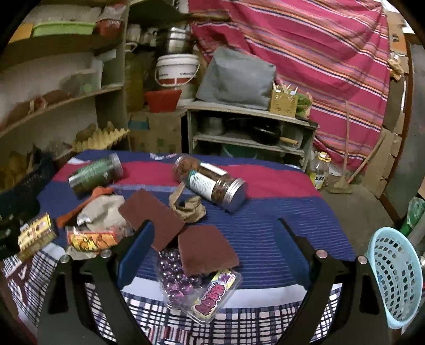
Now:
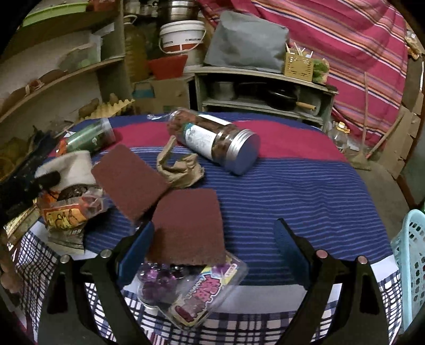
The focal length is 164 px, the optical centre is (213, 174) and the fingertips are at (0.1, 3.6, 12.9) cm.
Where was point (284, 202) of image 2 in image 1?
[268, 231]
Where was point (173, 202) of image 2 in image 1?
[189, 235]
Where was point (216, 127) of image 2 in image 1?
[214, 175]
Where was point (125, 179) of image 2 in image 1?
[150, 217]
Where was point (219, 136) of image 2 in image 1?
[218, 184]
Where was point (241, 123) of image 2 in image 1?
[232, 167]
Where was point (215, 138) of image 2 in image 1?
[215, 185]
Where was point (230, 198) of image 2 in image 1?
[226, 230]
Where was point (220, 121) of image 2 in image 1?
[218, 171]
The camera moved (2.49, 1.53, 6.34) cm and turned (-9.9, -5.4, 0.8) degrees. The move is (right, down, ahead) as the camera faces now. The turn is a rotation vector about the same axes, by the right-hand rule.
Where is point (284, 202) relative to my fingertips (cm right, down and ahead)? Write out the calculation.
Same point in image 1: (268, 231)
Lens distortion: small
Without the rotation = (268, 231) rotated by (9.9, 5.4, -0.8) degrees = (284, 201)
Shift in y = 201 - 202 = -1 px, too small to triangulate
Depth ≈ 17.0 cm
Right of the camera ≈ 8.0 cm
Down from the camera ≈ 3.1 cm
Offset = (right, down, depth) - fingertips = (8.0, 3.1, 17.0) - (0.1, 3.6, 12.9) = (7.9, -0.5, 4.1) cm
Would the fingertips close on that exact spot? no
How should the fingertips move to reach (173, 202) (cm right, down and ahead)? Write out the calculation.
Same point in image 1: (189, 235)
Lens distortion: small
Without the rotation = (189, 235) rotated by (9.9, 5.4, -0.8) degrees = (206, 204)
Shift in x = 206 - 173 = 33 px
Pixels from centre = 206 - 213 = -7 px
Depth = (focal length × move right - pixels from centre × move ahead) / shift = (164 × 2.49 - (-7) × 6.34) / 33 = (408.36 - (-44.38)) / 33 = 452.74 / 33 = 13.7 cm
Right of the camera ≈ -3.5 cm
Down from the camera ≈ 2.5 cm
Offset = (right, down, depth) - fingertips = (-3.5, 2.5, 13.7) - (0.1, 3.6, 12.9) = (-3.6, -1.1, 0.8) cm
Would the fingertips close on that exact spot? maybe
